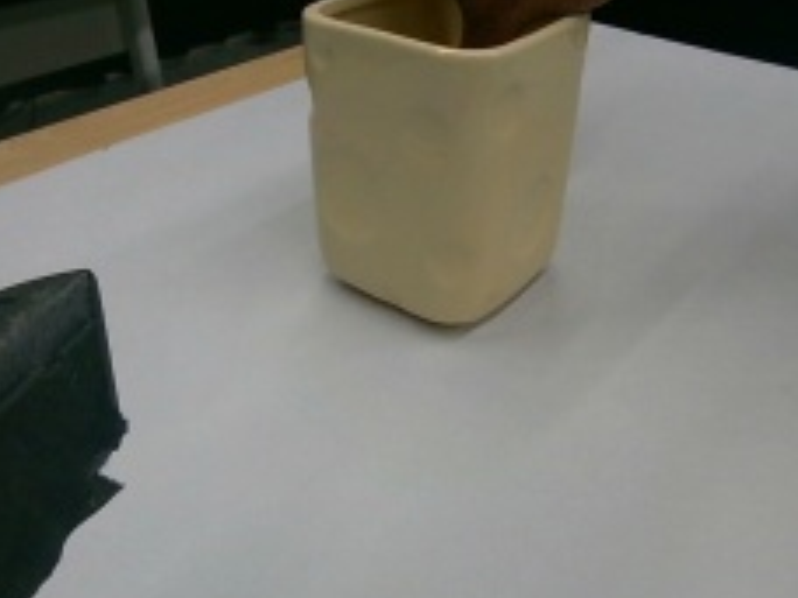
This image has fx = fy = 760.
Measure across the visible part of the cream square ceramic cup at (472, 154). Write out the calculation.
Real span ≈ 9.8 cm
Edges: (313, 132), (570, 169)
Span in the image = √((570 − 313)² + (169 − 132)²) = 260 px
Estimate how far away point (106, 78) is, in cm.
191.5
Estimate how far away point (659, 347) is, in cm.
29.2
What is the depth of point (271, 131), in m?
0.444
